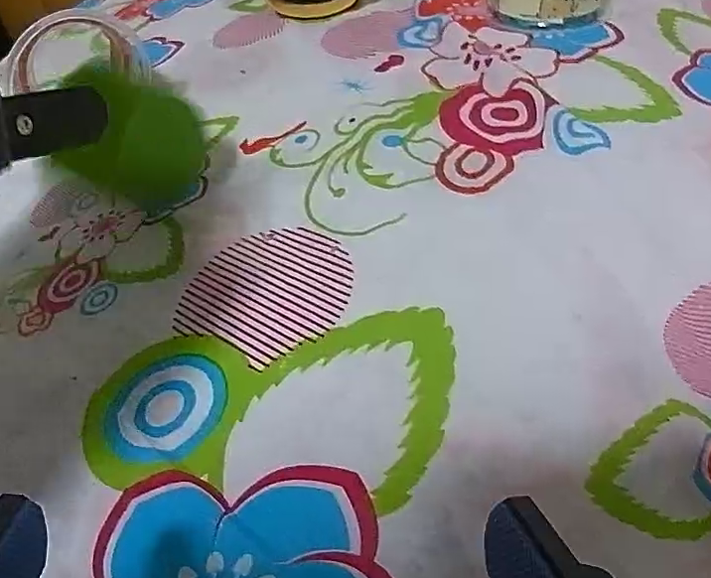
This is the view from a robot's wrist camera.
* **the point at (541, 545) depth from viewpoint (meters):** 0.093
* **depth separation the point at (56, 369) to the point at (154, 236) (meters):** 0.038
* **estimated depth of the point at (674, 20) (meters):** 0.280
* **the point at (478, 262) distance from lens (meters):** 0.186
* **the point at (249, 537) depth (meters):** 0.137
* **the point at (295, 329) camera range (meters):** 0.181
